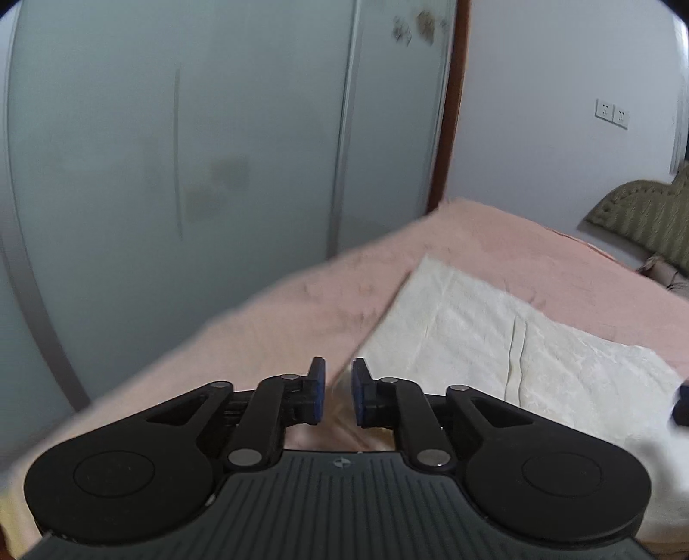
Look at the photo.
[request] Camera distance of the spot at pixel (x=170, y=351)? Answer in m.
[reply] 0.581 metres
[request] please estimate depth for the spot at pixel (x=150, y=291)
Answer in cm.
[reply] 50.0 centimetres
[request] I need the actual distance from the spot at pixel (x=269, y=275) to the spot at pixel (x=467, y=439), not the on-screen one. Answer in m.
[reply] 0.729 metres
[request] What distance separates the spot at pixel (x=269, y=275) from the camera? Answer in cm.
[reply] 76.8 centimetres
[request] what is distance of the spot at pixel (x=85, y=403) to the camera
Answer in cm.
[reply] 42.5 centimetres
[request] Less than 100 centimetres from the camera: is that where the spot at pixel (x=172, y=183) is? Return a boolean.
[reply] true
